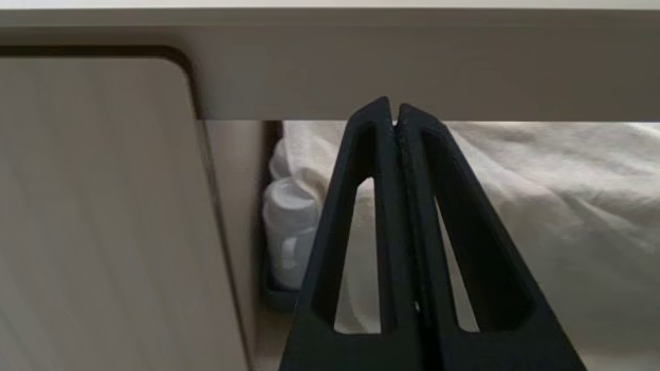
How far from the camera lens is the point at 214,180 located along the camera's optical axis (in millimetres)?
580

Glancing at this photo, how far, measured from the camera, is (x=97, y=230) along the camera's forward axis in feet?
2.016

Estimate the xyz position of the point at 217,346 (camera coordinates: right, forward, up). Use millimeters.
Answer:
(-121, 750, -172)

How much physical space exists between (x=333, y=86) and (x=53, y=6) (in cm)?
19.9

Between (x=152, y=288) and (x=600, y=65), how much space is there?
0.451 m

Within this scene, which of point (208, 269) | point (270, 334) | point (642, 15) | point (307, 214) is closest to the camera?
point (642, 15)

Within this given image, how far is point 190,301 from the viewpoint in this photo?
69.1 cm

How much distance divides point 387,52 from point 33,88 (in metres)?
0.257

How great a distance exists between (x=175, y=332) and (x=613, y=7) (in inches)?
20.71

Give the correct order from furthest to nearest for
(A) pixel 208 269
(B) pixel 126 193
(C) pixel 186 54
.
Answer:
(A) pixel 208 269, (B) pixel 126 193, (C) pixel 186 54

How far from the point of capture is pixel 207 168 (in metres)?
0.562

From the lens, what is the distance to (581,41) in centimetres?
46.3

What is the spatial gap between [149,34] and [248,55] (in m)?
0.069

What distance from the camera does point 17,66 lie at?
0.484 meters

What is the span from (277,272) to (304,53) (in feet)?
1.366

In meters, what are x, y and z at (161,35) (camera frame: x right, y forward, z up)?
(-0.117, 0.476, 0.105)

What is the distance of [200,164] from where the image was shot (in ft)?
1.795

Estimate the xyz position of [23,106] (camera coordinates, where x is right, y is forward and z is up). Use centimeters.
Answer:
(-22.8, 51.1, 5.9)

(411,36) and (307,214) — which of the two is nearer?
(411,36)

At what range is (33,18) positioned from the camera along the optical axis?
0.463m

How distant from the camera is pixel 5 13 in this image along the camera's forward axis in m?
0.460

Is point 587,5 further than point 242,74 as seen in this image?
No

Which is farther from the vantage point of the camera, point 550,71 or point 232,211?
point 232,211
